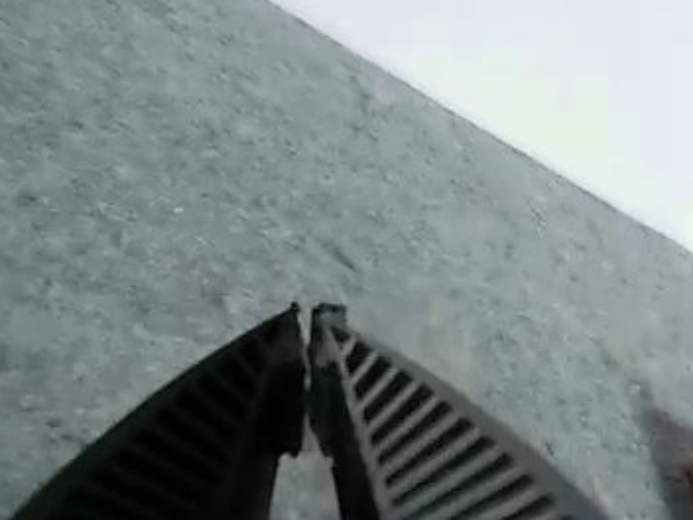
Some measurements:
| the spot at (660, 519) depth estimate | 36.1 cm |
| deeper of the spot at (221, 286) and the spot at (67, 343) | The spot at (221, 286) |
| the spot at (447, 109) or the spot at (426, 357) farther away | The spot at (447, 109) |
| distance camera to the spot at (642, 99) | 49.1 cm |
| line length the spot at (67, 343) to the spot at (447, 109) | 29.3 cm |
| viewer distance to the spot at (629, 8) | 45.2 cm |
